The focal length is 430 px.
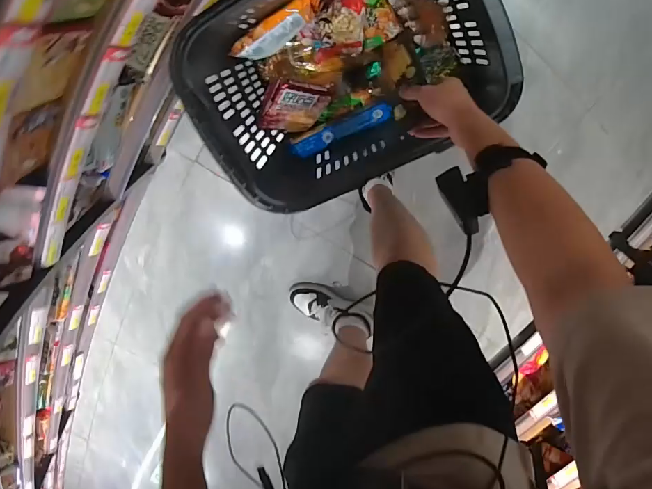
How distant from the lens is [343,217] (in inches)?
47.40

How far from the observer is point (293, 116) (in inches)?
32.98

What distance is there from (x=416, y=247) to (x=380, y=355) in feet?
0.86

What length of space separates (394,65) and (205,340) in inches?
18.37

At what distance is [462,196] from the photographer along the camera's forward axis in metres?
0.42

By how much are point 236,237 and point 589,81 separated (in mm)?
1138

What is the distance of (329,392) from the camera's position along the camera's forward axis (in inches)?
28.55

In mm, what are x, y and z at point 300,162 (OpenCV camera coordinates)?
(-50, -157, 811)

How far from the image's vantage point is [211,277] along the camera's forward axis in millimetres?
1329

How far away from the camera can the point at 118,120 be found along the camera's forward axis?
0.70m

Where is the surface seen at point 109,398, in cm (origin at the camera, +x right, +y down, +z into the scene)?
(-97.6, 62.8, 162.4)

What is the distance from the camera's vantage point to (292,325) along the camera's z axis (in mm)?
1359

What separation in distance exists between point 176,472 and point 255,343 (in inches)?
42.17

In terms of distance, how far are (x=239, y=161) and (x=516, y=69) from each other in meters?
0.48

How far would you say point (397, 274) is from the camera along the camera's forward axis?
0.68 metres

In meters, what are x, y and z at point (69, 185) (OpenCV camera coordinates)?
(-0.373, -0.099, 0.541)

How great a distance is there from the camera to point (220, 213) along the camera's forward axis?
123.5cm
